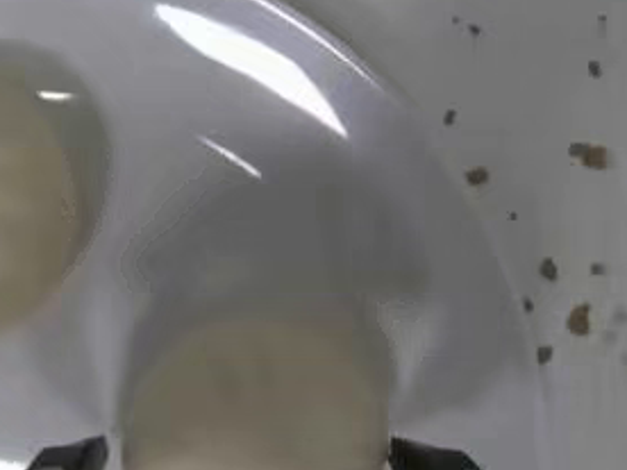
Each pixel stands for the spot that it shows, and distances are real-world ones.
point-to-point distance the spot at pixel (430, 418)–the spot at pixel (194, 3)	15.0 centimeters.
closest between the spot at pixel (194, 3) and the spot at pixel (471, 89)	The spot at pixel (194, 3).
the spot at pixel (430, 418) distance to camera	24.6 centimeters.
